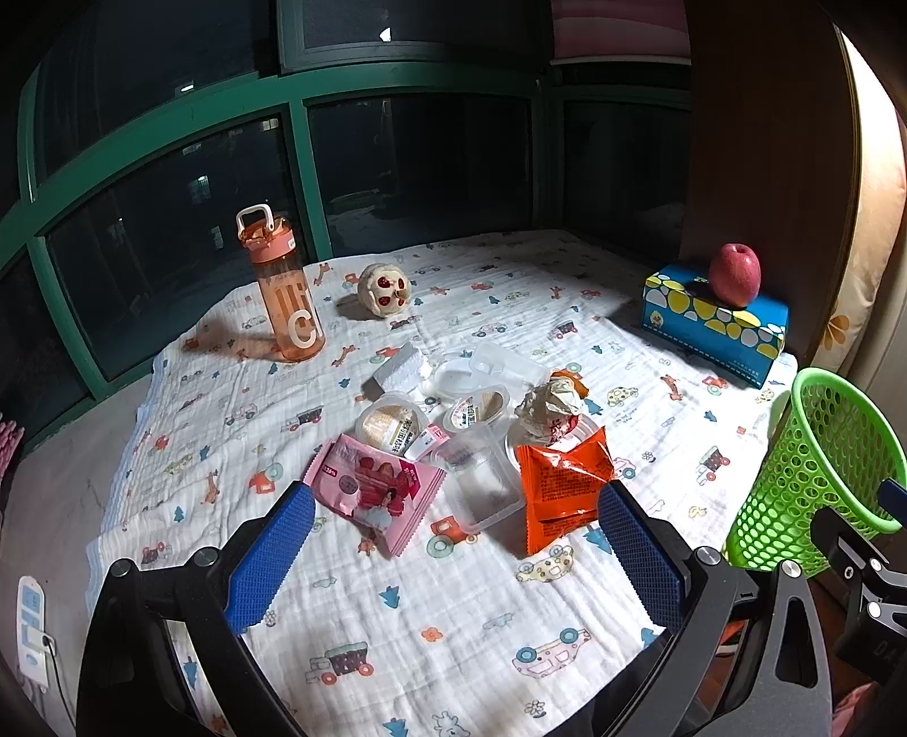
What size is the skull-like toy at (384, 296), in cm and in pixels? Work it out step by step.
Real span ≈ 8.7 cm
Endpoints: (384, 263), (384, 317)
Span in the image = 317 − 263 = 54 px
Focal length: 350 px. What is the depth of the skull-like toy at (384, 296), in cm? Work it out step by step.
Depth = focal length × real span ÷ span in the image = 350 × 8.7 ÷ 54 = 56.4 cm
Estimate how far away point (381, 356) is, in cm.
47.4
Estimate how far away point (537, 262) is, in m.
0.710
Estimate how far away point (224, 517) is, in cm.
28.4
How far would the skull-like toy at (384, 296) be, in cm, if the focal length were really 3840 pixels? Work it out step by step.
Depth = focal length × real span ÷ span in the image = 3840 × 8.7 ÷ 54 = 618.7 cm
